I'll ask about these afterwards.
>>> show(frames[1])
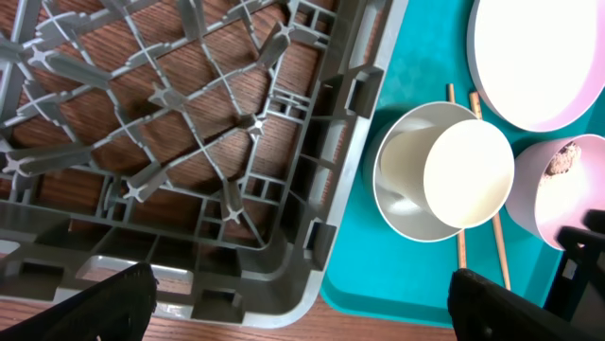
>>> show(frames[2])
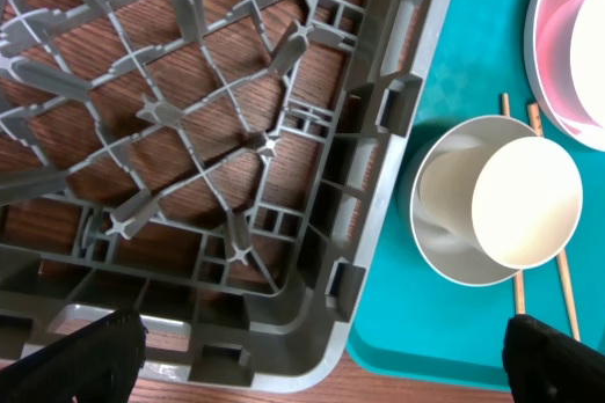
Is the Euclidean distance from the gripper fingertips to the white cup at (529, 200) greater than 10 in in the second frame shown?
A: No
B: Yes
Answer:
A
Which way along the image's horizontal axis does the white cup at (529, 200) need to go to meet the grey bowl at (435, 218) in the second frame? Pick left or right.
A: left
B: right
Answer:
A
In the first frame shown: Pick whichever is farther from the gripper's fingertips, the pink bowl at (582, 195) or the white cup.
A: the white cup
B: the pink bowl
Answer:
B
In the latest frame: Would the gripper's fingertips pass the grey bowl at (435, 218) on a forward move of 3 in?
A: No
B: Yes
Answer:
A
